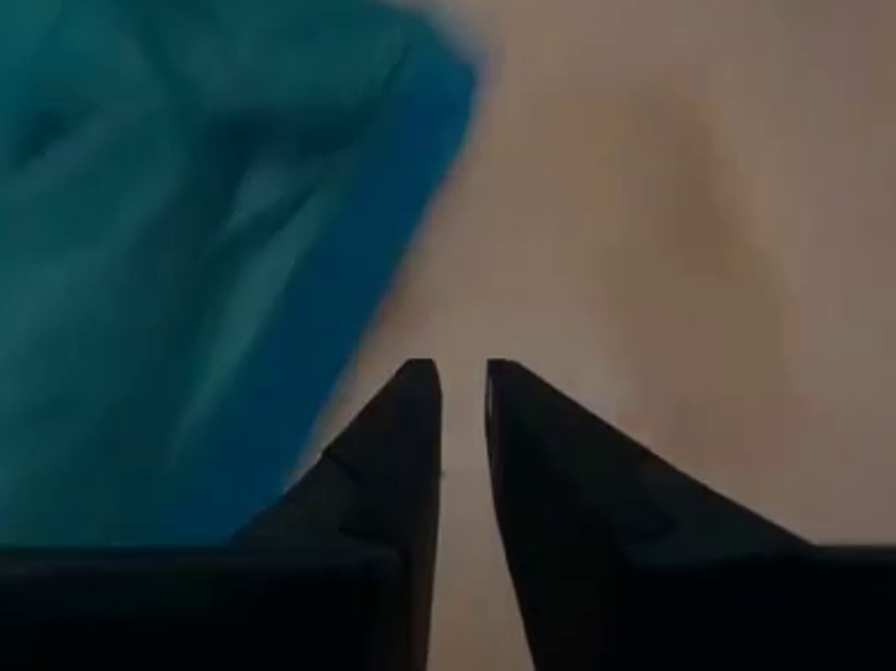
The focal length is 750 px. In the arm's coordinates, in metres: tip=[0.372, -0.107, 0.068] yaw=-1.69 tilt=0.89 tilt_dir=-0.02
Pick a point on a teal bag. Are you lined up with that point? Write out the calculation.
Teal bag: at (14, 322)
Going straight down, the gripper lands at: (480, 490)
Gap right in the image: about -0.121 m
Gap up in the image: about 0.047 m
Image right, in the arm's axes = (cos(yaw), sin(yaw)) = (cos(-1.69), sin(-1.69)) = (-0.119, -0.993)
Image up, in the arm's axes = (-sin(yaw), cos(yaw)) = (0.993, -0.119)
Move = gap right * image right + gap up * image up = -0.121 * (-0.119, -0.993) + 0.047 * (0.993, -0.119) = (0.061, 0.115) m
New position = tip + move = (0.372, -0.107) + (0.061, 0.115) = (0.433, 0.008) m
Distance to move = sqrt(0.061^2 + 0.115^2) = 0.130 m
Lined up (within 0.02 m)? 0.130 >= 0.02, so no
